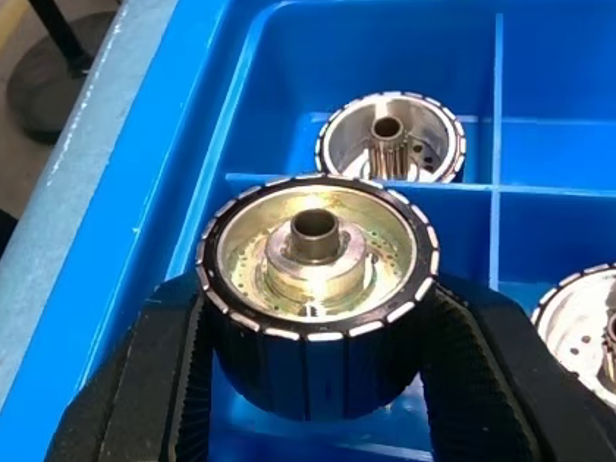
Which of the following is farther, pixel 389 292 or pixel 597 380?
pixel 597 380

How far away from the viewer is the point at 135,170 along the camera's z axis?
0.119 m

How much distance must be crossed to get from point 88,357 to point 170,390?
0.131 feet

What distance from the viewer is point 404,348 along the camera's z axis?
0.085 meters

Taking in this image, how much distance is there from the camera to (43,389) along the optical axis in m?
0.097

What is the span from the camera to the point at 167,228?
0.119m

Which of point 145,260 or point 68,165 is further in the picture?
point 68,165

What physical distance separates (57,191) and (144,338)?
14.2cm

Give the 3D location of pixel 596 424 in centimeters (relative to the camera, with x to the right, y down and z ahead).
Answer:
(3.0, 2.1, 6.5)

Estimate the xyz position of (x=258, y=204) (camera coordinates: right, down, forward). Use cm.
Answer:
(-0.9, -0.4, 9.8)

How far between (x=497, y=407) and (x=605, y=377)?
0.071 meters

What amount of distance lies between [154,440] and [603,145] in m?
0.155

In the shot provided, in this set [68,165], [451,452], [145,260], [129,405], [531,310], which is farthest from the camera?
[68,165]

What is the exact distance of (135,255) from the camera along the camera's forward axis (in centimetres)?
10.9

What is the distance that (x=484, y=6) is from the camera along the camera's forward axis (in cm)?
15.1

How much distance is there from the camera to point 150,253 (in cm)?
11.3

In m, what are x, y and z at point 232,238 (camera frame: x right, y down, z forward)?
(-0.012, 0.001, 0.092)

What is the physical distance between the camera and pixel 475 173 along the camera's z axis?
6.54 inches

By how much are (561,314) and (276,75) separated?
0.095m

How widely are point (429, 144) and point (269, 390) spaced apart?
9.5 centimetres

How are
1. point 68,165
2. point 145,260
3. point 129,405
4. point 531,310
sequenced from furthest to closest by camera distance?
point 68,165, point 531,310, point 145,260, point 129,405

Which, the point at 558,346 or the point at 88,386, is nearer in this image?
the point at 88,386

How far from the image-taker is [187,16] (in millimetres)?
143
